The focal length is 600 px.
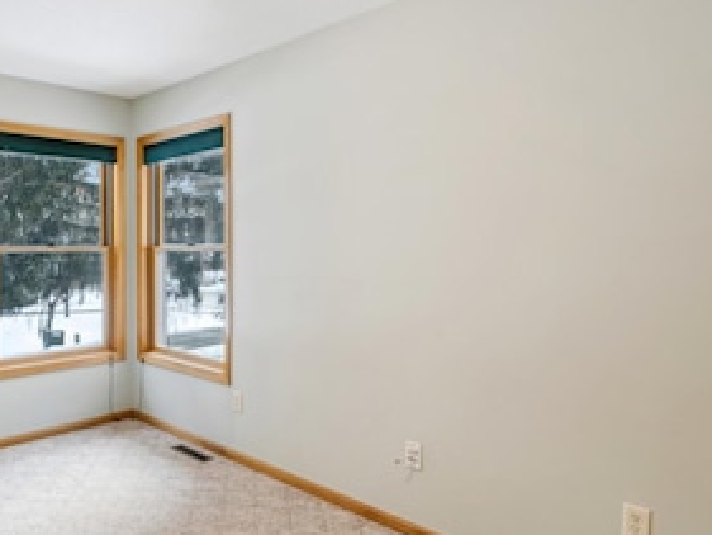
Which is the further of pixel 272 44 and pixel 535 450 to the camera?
pixel 272 44

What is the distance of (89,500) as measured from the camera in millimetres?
2927

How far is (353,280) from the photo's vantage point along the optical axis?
3112 millimetres

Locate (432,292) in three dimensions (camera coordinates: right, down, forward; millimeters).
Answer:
(291, 106, 2837)

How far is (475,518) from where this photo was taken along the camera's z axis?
2.75 m

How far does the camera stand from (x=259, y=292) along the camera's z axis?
11.5 ft

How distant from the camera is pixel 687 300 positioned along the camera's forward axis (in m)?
2.28

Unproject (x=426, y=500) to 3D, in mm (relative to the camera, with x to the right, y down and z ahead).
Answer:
(268, 1045, 2895)

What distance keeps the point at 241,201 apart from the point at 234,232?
0.65 feet

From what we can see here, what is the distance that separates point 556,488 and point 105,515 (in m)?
2.00

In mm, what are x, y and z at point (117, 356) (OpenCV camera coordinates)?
(-1806, 664, 4236)

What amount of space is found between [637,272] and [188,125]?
269cm

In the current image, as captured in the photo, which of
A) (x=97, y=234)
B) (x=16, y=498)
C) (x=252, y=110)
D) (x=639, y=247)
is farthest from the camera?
(x=97, y=234)

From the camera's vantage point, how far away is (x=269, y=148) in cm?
341

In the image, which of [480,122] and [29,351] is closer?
[480,122]

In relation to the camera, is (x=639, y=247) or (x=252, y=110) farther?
(x=252, y=110)

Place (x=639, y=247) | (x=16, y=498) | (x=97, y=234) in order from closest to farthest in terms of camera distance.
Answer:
(x=639, y=247) → (x=16, y=498) → (x=97, y=234)

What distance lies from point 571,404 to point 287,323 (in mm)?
1482

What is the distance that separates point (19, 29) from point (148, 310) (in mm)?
2187

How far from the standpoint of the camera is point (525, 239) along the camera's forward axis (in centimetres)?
258

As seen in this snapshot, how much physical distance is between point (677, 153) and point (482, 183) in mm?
665

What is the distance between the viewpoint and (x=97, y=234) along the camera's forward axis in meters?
4.15

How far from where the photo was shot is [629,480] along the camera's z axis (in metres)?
2.40
